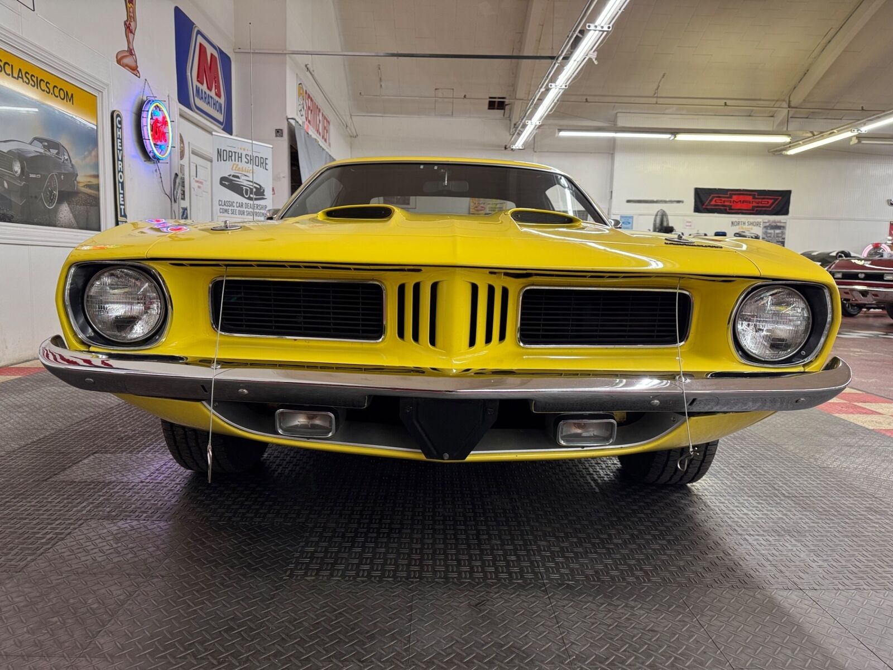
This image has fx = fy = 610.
From the camera's viewpoint, the farther of the yellow muscle car at (446, 326) and the windshield at (443, 190) is the windshield.
The yellow hood is at a depth of 4.6 feet.
The z-distance from the camera to the spot at pixel (170, 570) is 5.0 feet.
